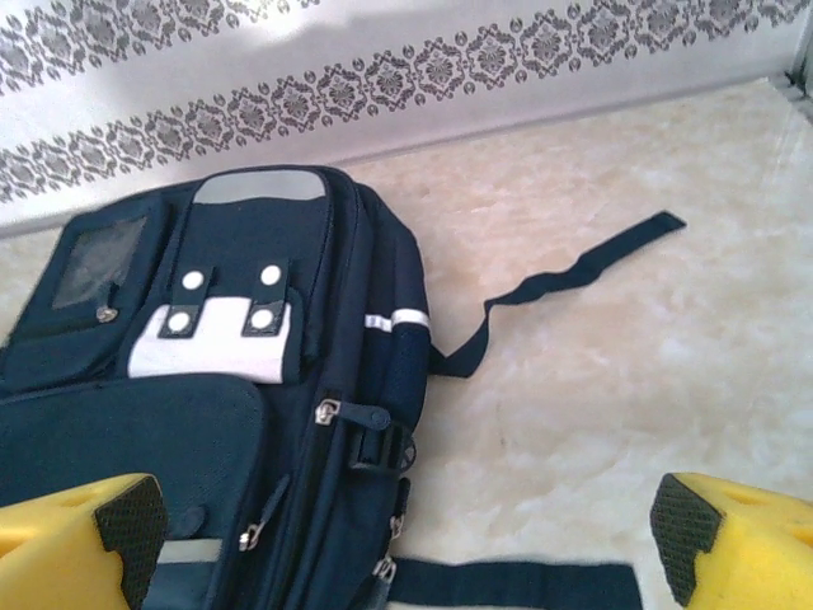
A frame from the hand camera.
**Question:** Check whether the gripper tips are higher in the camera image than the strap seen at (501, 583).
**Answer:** Yes.

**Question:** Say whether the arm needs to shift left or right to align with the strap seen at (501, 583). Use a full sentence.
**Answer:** Relative to the gripper, the strap seen at (501, 583) is on the right.

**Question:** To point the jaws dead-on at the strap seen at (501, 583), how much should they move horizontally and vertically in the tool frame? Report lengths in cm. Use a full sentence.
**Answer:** The sideways and vertical offset from the gripper's axis to the strap seen at (501, 583) is 5.3 centimeters to the right and 18.6 centimeters down.

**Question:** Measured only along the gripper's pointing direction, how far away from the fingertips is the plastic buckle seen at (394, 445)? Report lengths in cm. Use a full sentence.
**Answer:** For the fingertips to be even with the plastic buckle seen at (394, 445), the arm must advance 16.1 centimeters.

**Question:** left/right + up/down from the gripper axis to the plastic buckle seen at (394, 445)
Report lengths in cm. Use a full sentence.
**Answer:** To line the gripper up with the plastic buckle seen at (394, 445) in its own frame, it should move 0.7 centimeters to the left and 12.6 centimeters down.

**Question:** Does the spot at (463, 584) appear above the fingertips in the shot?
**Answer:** No.

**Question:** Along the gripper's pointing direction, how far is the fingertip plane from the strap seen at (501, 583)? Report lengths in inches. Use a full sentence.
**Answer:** The axial distance from the jaws to the strap seen at (501, 583) is 4.5 inches.

